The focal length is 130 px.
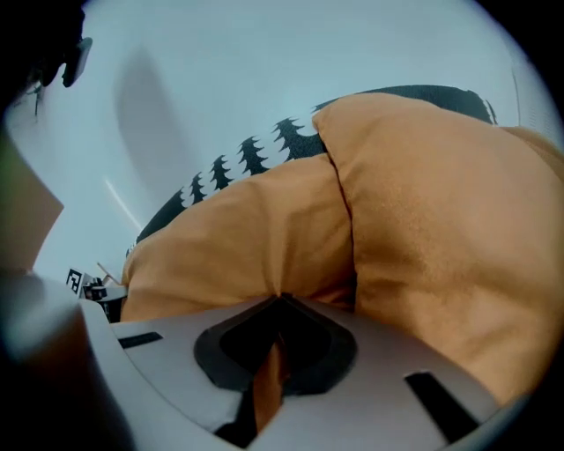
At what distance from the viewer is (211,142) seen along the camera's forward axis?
787mm

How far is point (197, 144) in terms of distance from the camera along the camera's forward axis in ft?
2.571

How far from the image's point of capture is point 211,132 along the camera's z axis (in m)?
0.750

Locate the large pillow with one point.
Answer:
[239, 247]
